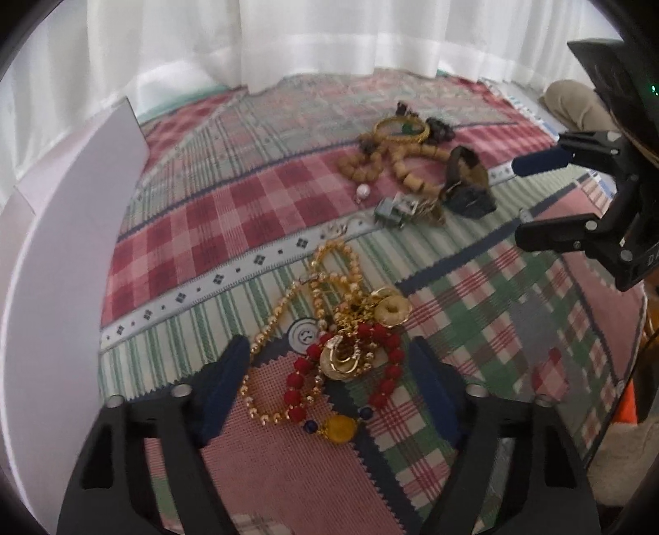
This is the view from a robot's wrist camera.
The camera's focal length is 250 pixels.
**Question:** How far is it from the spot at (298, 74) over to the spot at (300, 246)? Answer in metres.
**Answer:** Roughly 0.390 metres.

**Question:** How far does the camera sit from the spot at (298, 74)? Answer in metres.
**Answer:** Roughly 0.362 metres.

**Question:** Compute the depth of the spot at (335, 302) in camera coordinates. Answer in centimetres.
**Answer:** It's roughly 16.2 centimetres from the lens.

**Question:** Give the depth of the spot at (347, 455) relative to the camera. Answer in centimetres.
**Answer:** 11.6 centimetres or so.

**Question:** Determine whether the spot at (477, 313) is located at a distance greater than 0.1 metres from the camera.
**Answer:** yes

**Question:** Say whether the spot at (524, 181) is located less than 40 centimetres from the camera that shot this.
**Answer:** yes

